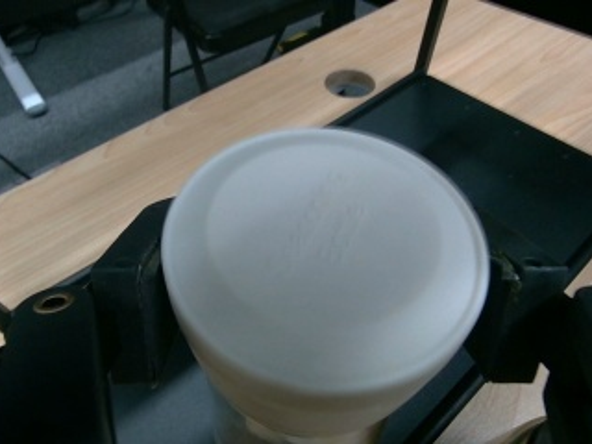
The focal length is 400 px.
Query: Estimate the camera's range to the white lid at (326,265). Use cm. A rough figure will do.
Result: 7 cm
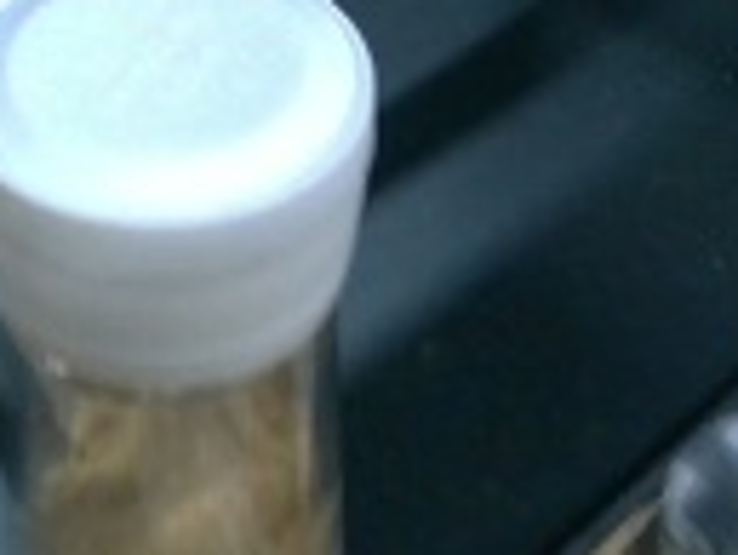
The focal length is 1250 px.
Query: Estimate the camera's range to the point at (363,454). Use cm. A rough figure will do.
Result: 28 cm
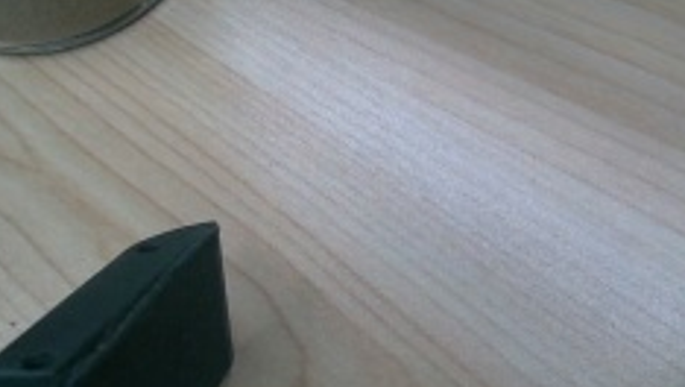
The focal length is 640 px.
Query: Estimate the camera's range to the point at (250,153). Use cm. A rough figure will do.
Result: 11 cm
